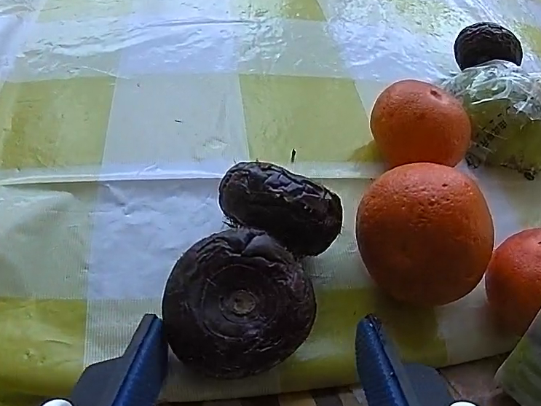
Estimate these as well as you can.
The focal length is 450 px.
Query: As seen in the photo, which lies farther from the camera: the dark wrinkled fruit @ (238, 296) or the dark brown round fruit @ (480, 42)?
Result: the dark brown round fruit
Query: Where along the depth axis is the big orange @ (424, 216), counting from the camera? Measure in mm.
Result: 119 millimetres
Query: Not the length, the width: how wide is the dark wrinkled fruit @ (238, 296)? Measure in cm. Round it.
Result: 4 centimetres
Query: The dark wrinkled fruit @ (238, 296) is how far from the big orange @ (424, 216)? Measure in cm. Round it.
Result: 6 centimetres
